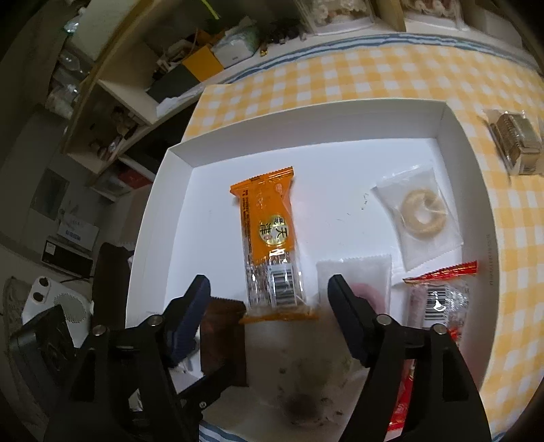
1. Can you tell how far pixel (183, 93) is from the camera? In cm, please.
Pixel (183, 93) is at a depth of 49.2 centimeters.
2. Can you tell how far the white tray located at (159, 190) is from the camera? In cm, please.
The white tray located at (159, 190) is at a depth of 23.5 centimeters.
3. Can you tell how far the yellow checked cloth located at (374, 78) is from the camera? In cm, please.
The yellow checked cloth located at (374, 78) is at a depth of 19.5 centimeters.
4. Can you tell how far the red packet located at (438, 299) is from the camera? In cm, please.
The red packet located at (438, 299) is at a depth of 9.1 centimeters.
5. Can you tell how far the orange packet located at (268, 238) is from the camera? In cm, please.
The orange packet located at (268, 238) is at a depth of 15.9 centimeters.
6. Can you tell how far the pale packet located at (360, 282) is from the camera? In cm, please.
The pale packet located at (360, 282) is at a depth of 14.3 centimeters.
